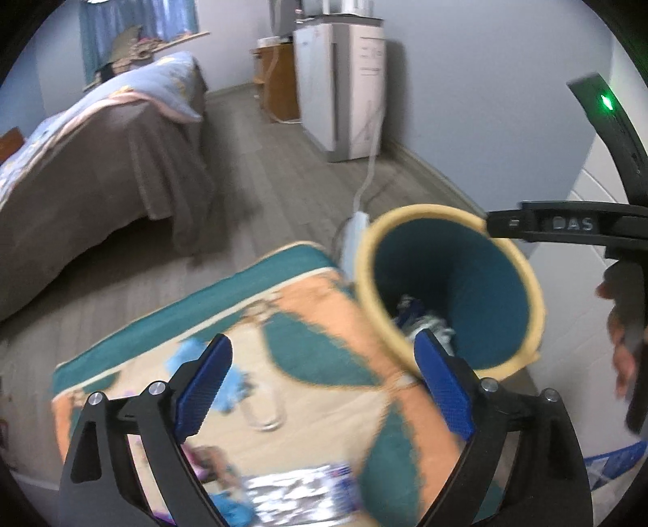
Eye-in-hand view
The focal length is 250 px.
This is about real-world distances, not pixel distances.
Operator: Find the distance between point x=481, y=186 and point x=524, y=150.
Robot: approx. 0.19 m
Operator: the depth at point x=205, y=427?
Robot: approx. 0.20 m
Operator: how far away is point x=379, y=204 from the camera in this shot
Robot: approx. 0.76 m
